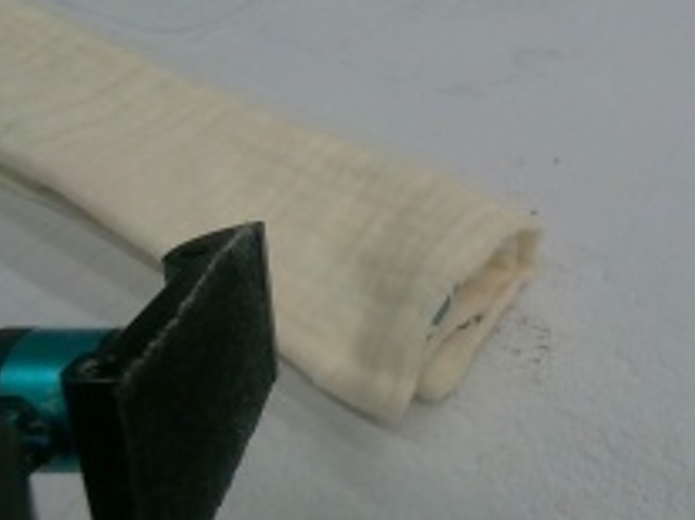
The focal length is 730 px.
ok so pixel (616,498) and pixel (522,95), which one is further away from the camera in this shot Pixel (522,95)
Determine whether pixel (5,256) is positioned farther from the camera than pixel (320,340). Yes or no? Yes
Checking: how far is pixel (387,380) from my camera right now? 6.8 inches
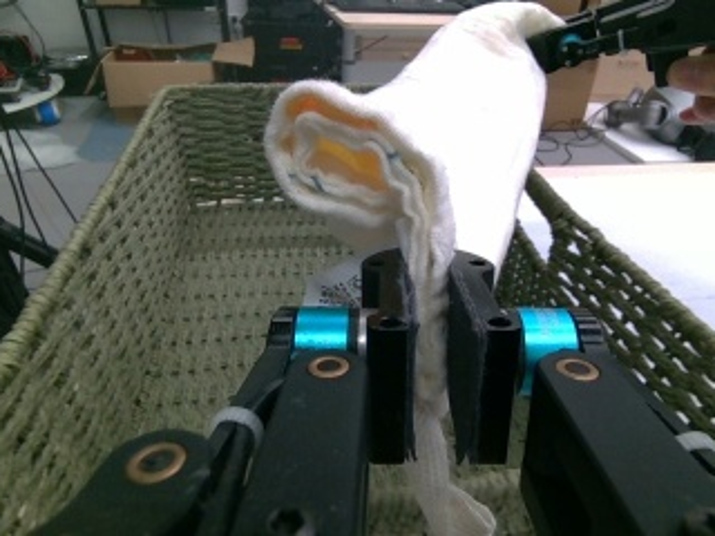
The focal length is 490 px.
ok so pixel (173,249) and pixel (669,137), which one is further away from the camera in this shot Pixel (669,137)
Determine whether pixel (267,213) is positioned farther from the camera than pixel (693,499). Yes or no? Yes
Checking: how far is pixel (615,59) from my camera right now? 105.0 inches
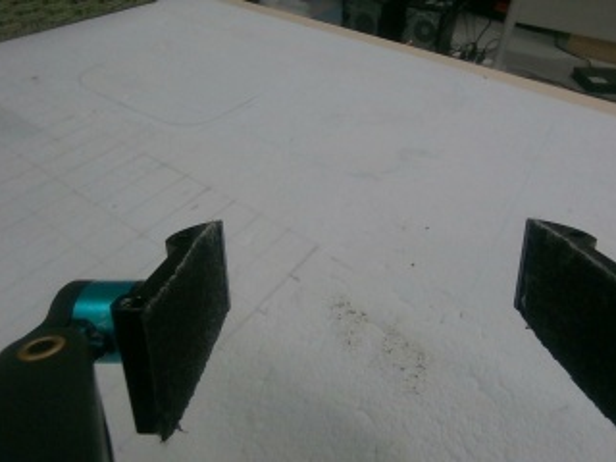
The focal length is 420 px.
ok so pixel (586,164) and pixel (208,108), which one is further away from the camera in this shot Pixel (208,108)
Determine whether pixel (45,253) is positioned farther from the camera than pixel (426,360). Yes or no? Yes
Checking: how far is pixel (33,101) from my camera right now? 12.6 inches
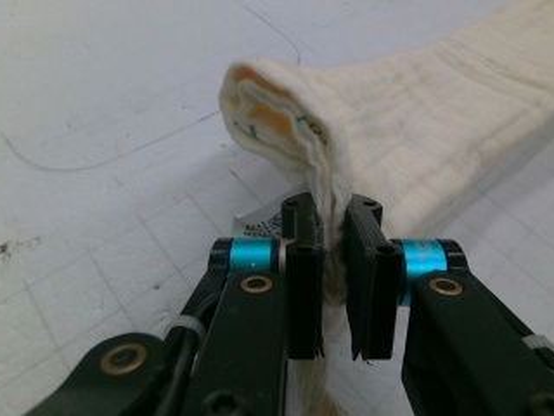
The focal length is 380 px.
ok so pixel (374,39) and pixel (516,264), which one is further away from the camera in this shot Pixel (374,39)
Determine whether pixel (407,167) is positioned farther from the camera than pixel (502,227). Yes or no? No
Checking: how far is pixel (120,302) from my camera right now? 4.8 inches
